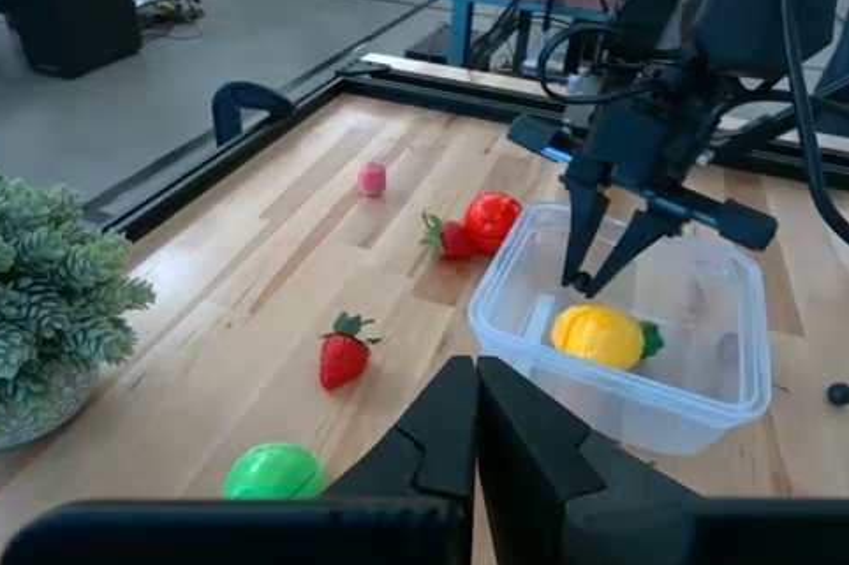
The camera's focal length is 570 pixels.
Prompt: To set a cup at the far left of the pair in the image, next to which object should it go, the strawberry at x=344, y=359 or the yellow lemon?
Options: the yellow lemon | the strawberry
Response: the strawberry

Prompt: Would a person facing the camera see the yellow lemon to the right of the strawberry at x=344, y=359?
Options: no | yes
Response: no

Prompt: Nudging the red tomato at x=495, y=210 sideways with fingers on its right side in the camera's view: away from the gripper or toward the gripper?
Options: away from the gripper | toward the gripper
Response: toward the gripper

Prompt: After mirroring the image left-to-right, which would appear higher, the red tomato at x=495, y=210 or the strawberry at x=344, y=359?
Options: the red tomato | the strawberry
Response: the red tomato

